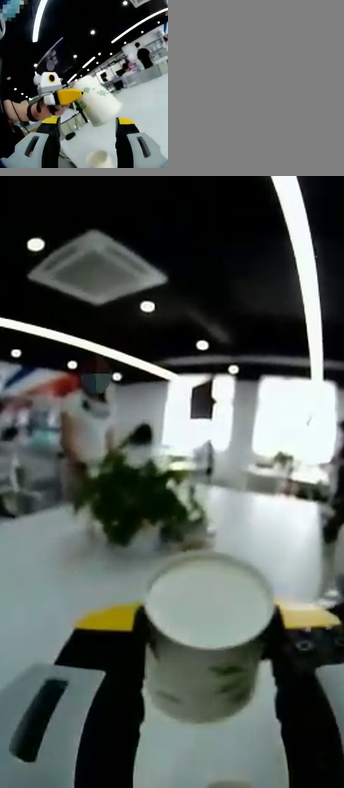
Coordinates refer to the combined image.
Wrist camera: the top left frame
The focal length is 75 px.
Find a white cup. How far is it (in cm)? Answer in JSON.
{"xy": [98, 99], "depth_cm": 11.8}
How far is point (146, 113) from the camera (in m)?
0.33
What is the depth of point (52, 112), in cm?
22.1
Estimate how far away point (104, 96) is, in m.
0.12
